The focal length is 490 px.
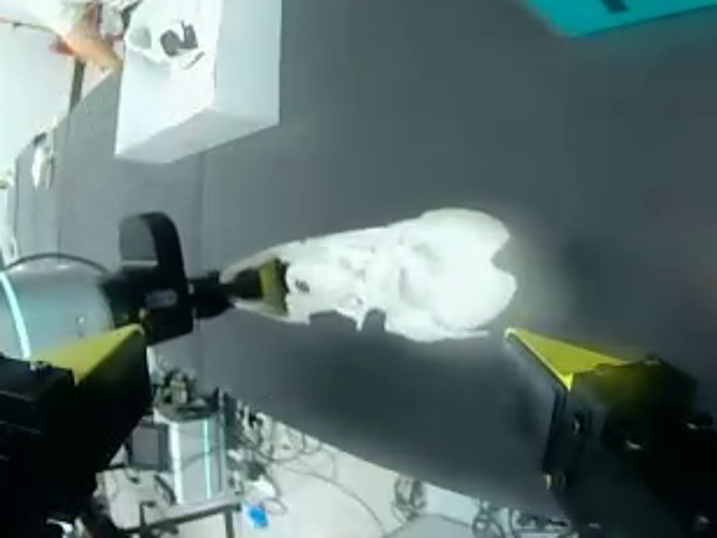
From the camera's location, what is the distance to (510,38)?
0.372 metres

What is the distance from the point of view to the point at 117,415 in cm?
10.0

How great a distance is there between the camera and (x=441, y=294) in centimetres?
37.3

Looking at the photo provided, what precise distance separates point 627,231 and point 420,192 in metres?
0.199

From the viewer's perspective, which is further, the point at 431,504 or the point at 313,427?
the point at 431,504

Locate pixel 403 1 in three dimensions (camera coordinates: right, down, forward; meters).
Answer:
(0.050, -0.271, 0.449)

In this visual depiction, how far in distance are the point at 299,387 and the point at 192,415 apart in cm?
164.8

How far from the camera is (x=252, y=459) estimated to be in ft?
6.679

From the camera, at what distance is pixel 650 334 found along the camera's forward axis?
0.313 m

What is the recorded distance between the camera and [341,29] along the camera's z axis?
51.7 cm

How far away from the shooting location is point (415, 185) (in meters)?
0.457

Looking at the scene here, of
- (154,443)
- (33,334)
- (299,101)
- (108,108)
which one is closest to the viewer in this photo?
(33,334)

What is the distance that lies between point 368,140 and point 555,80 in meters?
0.210

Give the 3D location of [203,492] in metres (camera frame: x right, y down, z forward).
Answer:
(-0.669, 1.054, 2.014)

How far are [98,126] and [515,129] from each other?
4.104 feet

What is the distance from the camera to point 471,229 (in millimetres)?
372

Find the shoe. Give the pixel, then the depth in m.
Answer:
[406, 275], 0.380 m

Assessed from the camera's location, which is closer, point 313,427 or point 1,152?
point 313,427
